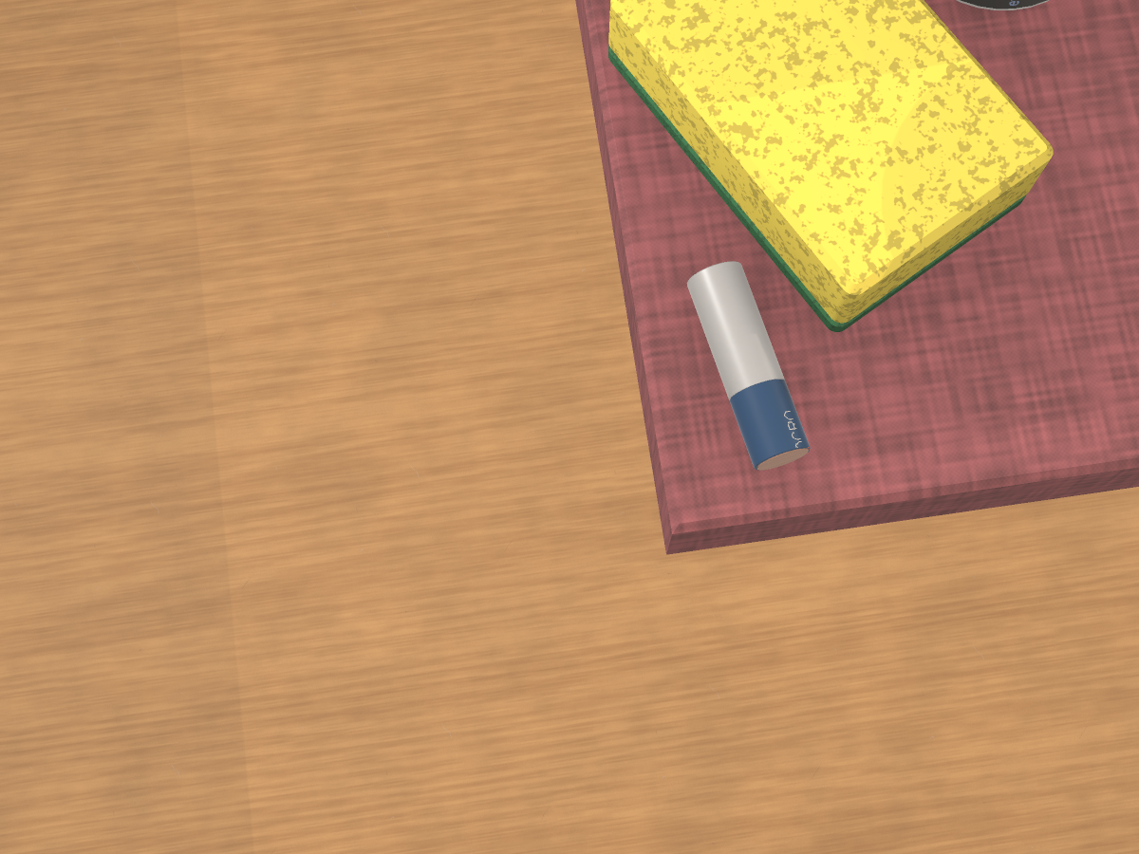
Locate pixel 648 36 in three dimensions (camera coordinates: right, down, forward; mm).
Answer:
(19, -95, 400)

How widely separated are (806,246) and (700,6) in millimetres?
66

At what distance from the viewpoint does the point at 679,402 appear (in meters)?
0.41

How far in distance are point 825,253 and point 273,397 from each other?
95.4cm

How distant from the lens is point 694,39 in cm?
39.9

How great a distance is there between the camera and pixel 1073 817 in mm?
1206

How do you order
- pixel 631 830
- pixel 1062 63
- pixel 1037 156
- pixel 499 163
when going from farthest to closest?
pixel 499 163 → pixel 631 830 → pixel 1062 63 → pixel 1037 156

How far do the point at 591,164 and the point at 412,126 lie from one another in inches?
5.95

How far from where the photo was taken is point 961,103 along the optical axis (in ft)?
1.29

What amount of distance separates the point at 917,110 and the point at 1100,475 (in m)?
0.10

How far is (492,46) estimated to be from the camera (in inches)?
54.09

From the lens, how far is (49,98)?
4.468ft

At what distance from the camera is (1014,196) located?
1.326 feet

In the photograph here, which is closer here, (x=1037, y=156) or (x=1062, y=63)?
(x=1037, y=156)

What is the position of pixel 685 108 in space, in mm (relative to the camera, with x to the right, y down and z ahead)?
(28, -78, 402)

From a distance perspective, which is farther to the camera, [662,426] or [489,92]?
[489,92]

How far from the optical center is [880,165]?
0.39 m
